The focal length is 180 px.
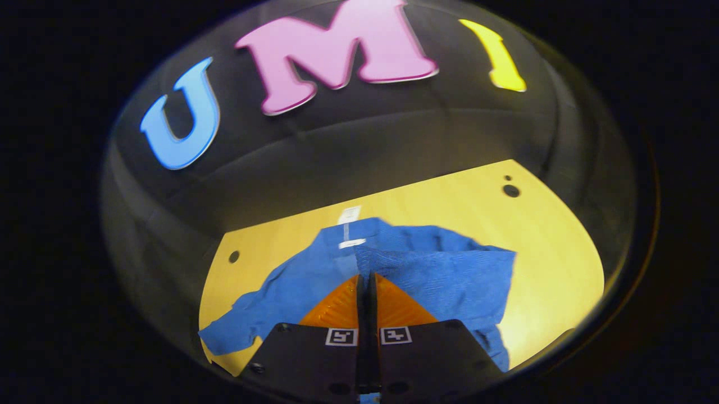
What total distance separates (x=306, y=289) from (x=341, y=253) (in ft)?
0.382

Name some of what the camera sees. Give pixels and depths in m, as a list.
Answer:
- table [449, 196]: 0.416 m
- garment [292, 286]: 0.322 m
- wall [337, 146]: 0.376 m

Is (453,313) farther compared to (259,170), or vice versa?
(259,170)

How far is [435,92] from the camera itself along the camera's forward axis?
0.910 ft

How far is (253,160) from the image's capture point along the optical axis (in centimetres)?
36.5

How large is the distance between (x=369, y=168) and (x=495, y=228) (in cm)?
33.4

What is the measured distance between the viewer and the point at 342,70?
0.238 m

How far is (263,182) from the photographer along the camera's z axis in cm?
42.0

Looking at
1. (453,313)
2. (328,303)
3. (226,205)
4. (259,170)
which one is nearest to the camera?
(328,303)

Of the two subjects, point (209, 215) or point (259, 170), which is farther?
point (209, 215)

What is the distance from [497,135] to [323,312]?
1.871 feet

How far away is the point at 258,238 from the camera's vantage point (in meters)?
0.489

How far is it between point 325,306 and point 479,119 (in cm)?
49.9

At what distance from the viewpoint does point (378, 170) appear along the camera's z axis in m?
0.443

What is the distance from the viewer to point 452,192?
0.423 meters

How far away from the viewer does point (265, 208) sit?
0.494 metres

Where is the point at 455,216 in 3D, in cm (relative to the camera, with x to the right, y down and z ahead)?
(21.2, 2.5, 36.3)

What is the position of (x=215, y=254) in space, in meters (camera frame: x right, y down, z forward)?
(-0.534, 0.200, 0.478)
